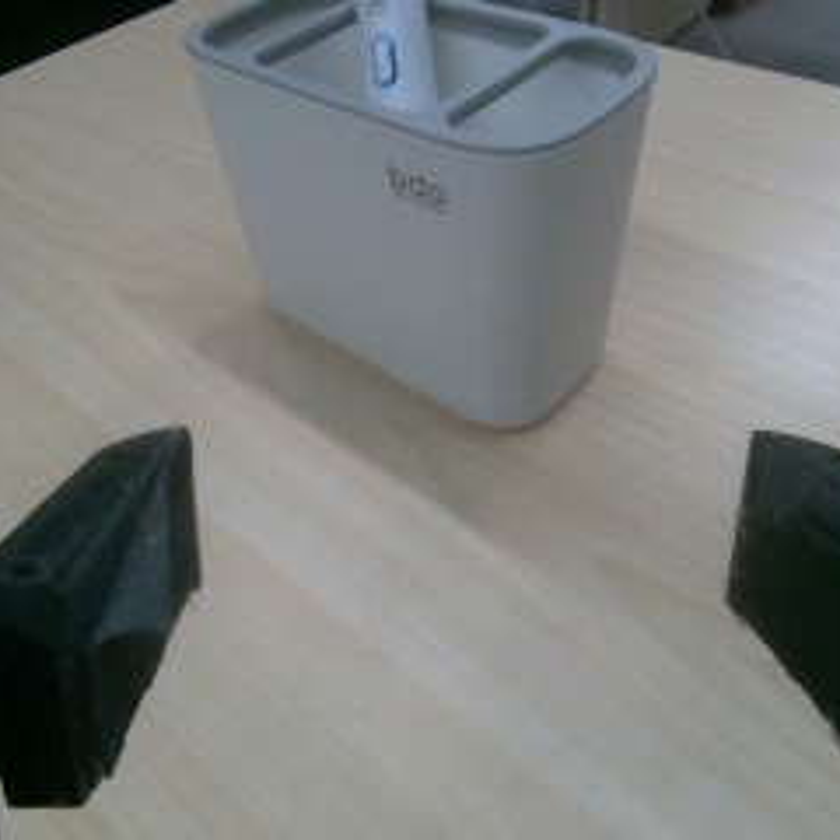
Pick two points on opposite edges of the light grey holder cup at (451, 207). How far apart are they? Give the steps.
Real size: about 13.8 cm
Edge pixels: (226, 164), (621, 240)
Apparent size = sqrt((621 - 226)^2 + (240 - 164)^2) = 402 px
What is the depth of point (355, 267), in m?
0.26
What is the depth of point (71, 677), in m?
0.07
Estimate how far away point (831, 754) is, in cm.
19.4
